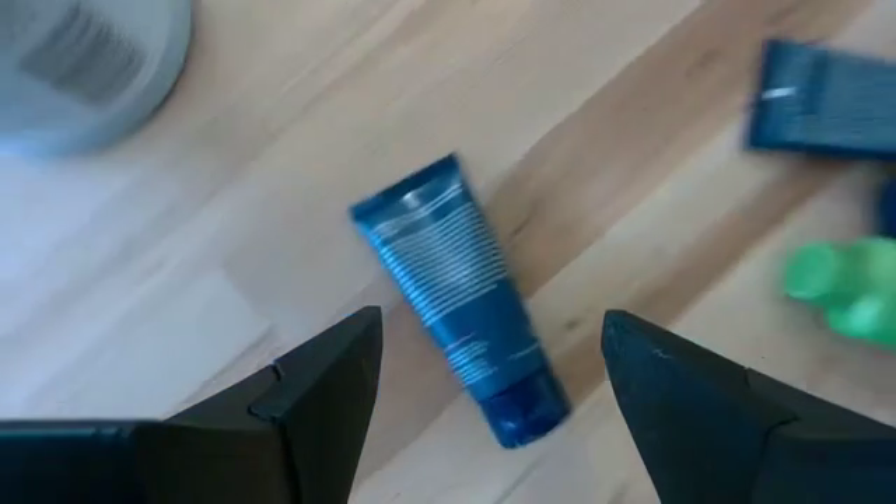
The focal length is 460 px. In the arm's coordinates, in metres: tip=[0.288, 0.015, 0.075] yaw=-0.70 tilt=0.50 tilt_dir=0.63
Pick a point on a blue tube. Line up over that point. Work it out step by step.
Blue tube: pixel (459, 296)
Where the gripper would land: (466, 330)
Gap right in the picture: about -0.002 m
Gap up in the picture: about 0.012 m
Picture right, in the arm's axes = (cos(yaw), sin(yaw)) = (cos(-0.70), sin(-0.70)) = (0.765, -0.644)
Picture up, in the arm's axes = (-sin(yaw), cos(yaw)) = (0.644, 0.765)
Move = gap right * picture right + gap up * picture up = -0.002 * (0.765, -0.644) + 0.012 * (0.644, 0.765) = (0.006, 0.010) m
Goal = tip + move = (0.288, 0.015) + (0.006, 0.010) = (0.294, 0.025) m
Length of the move = sqrt(0.006^2 + 0.010^2) = 0.012 m
Lined up to begin with (within 0.02 m)? 0.012 < 0.02, so yes
